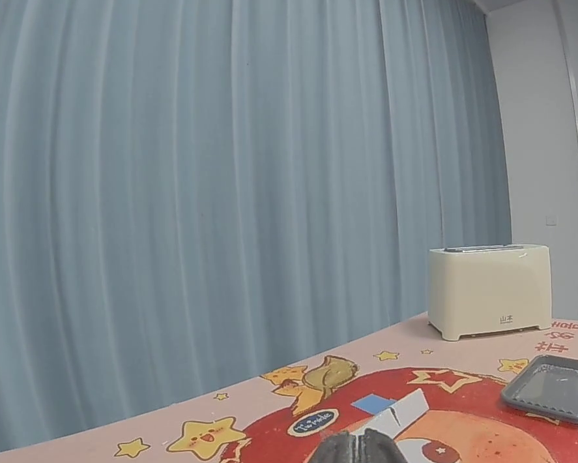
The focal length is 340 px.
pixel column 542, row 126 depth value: 216 centimeters.
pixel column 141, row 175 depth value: 85 centimeters.
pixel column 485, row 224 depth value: 206 centimeters.
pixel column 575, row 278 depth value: 199 centimeters.
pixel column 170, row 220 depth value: 89 centimeters.
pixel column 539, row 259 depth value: 53 centimeters.
